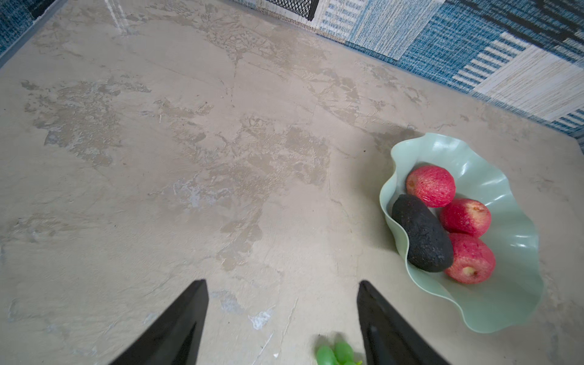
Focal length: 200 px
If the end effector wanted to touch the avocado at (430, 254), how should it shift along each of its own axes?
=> Right by 18.0 centimeters, down by 9.8 centimeters, forward by 11.4 centimeters.
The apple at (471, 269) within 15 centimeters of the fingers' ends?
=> Nope.
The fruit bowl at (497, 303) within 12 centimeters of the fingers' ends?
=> Nope.
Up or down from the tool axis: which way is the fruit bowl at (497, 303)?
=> Down.
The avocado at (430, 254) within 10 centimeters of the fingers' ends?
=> Nope.
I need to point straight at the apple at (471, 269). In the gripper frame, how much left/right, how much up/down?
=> Right by 23.8 centimeters, down by 12.1 centimeters.
